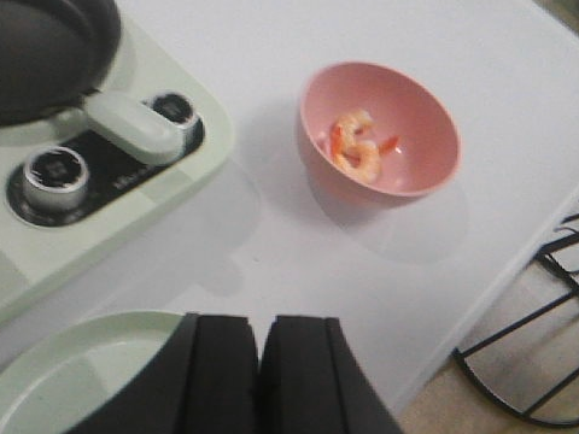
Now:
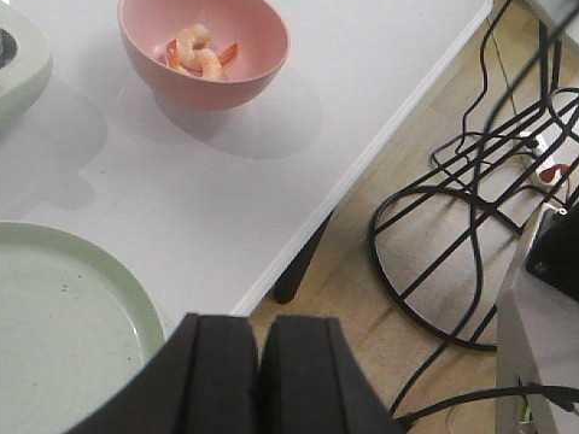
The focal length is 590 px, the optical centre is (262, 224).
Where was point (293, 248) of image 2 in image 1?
[429, 376]
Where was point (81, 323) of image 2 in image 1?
hidden
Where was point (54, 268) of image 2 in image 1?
hidden
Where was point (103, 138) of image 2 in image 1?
[257, 220]
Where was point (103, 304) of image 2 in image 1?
hidden
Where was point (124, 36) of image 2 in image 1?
[303, 130]
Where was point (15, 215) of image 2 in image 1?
[170, 296]
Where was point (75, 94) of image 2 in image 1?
[235, 167]
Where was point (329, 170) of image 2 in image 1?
[472, 290]
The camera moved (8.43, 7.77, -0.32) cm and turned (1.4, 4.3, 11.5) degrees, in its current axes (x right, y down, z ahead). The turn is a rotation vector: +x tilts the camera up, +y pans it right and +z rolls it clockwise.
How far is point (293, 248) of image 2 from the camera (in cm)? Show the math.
In image 1: (429, 376)
Lens distortion: small
Without the rotation = (429, 376) rotated by (-1.4, -4.3, -11.5) degrees = (411, 357)
Disparity in x = 411 - 293 = 118 px
Pixels from centre = 411 - 262 = 149 px
Depth = (focal length · move right - pixels from centre · move ahead) / disparity = (590 · 8.43 - 149 · (-0.32)) / 118 = (4973.7 - (-47.68)) / 118 = 5021.38 / 118 = 42.6 cm
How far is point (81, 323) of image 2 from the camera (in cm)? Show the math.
In image 1: hidden, so can't triangulate
Depth by eye ≈ 35.0 cm
